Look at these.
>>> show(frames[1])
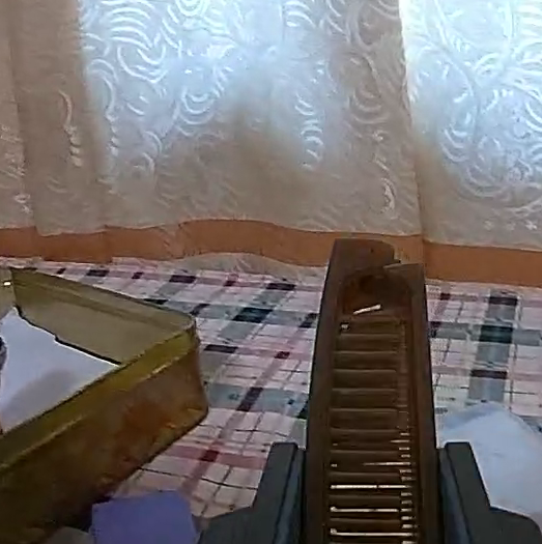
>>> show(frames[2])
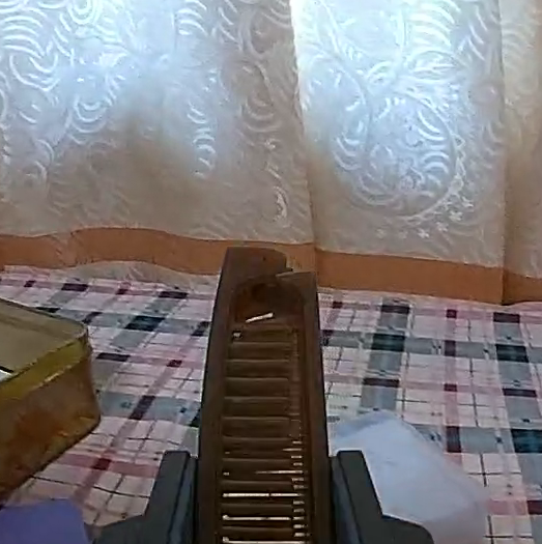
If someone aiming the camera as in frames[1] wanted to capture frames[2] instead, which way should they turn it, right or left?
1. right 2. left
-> 1
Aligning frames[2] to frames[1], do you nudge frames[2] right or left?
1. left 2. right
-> 2
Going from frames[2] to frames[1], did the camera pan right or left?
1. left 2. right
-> 1
